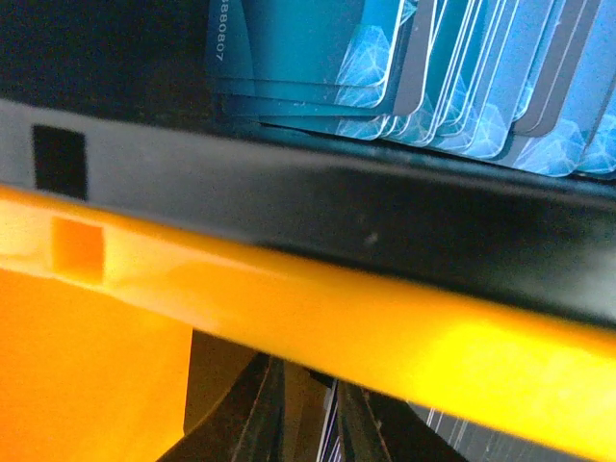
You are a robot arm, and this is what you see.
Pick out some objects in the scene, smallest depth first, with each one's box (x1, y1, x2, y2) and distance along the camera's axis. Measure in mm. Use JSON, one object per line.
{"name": "blue plastic card", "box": [514, 0, 566, 121], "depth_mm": 67}
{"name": "blue plastic card", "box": [436, 0, 510, 136], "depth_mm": 70}
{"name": "blue plastic card", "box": [222, 0, 435, 116], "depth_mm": 73}
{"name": "blue plastic card", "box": [389, 0, 476, 146], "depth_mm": 74}

